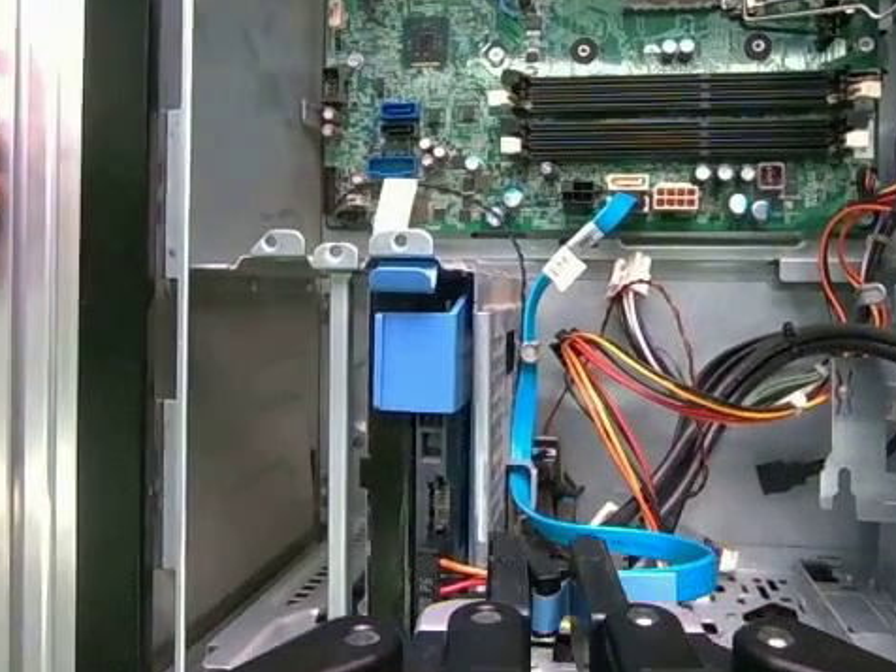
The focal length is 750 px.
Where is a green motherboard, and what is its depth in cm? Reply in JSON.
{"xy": [544, 48], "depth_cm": 33.3}
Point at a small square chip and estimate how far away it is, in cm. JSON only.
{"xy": [428, 34], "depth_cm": 33.9}
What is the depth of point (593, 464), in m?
0.34
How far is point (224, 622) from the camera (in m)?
0.24
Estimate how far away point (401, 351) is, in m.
0.20
